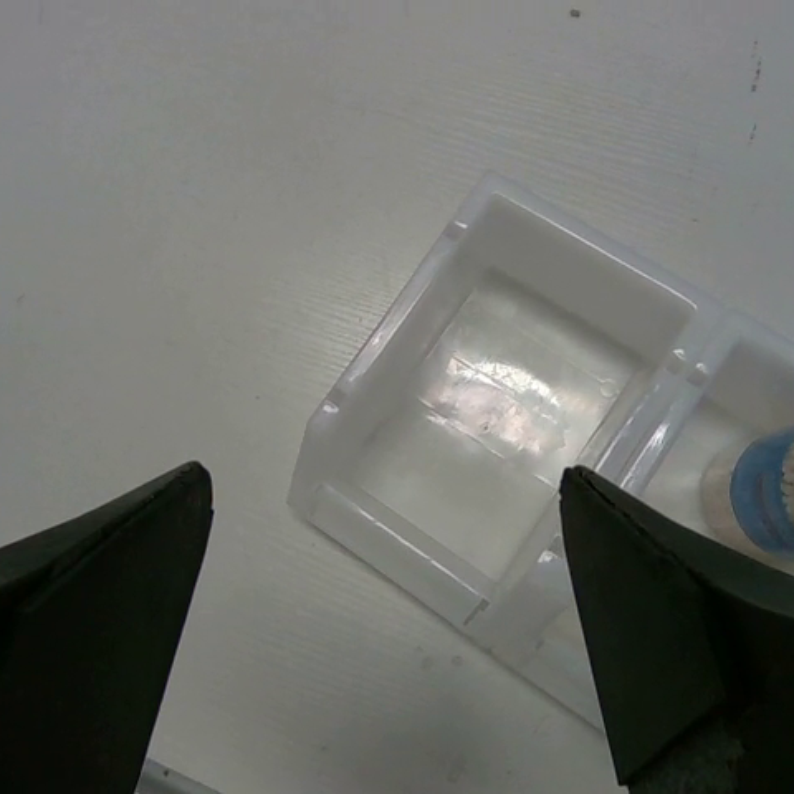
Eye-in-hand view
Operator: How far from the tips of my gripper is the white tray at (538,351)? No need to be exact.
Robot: 22 cm.
